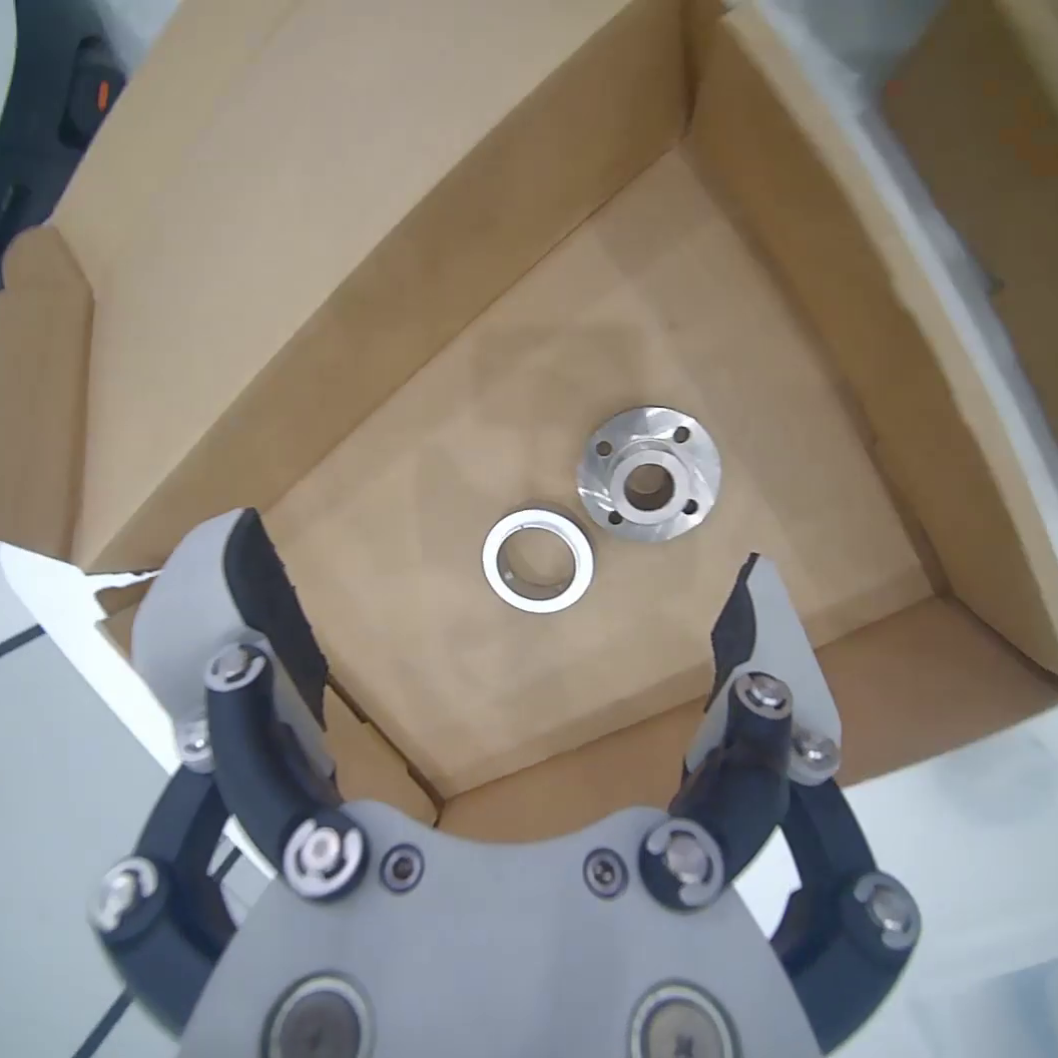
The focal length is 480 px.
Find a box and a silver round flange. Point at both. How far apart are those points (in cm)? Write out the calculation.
Box: at (351, 274), depth: about 14.0 cm
Silver round flange: at (649, 475), depth: about 19.4 cm
Difference across the image: about 11.8 cm
Depth difference = 19.4 - 14.0 = 5.4 cm
Total distance = sqrt(difference across the image^2 + depth difference^2) = sqrt(11.8^2 + 5.4^2) = 13.0 cm
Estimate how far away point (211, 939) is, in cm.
6.2
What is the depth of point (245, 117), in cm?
20.5
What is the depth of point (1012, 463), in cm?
11.2
